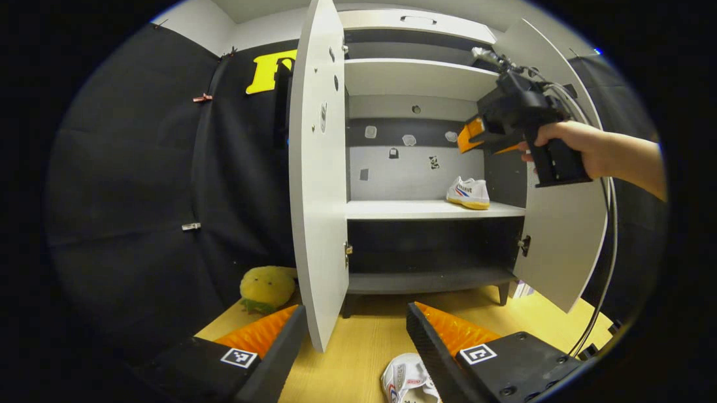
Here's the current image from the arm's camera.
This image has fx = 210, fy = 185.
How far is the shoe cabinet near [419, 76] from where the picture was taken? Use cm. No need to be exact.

Around 52 cm.

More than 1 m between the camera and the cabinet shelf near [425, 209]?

no

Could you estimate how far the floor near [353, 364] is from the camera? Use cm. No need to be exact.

Depth: 31 cm.

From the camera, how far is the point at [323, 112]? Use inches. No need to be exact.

11 in.

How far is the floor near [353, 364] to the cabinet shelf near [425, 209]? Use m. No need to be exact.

About 0.43 m, straight-line.

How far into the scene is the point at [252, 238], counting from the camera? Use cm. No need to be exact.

87 cm.

